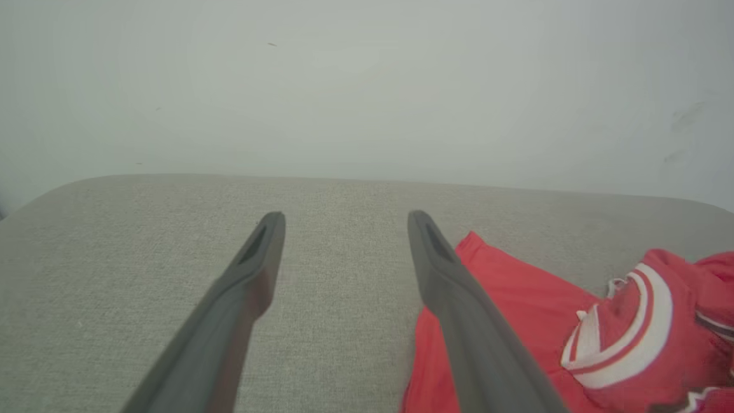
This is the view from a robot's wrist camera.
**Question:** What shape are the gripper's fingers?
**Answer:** Long and narrow, with rounded tips

**Question:** Okay, the spot at pixel (46,300) versus the pale wall at (360,74): which one's closer to the camera?
**Answer:** spot at pixel (46,300)

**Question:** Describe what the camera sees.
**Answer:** Two dark gripper fingers reach into view over a grey, fabric-like surface with a plain pale wall behind it. On the right lies some crumpled red cloth with white stripes, partly cut off by the edge of the photo.

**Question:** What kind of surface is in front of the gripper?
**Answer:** A grey, fabric-like surface

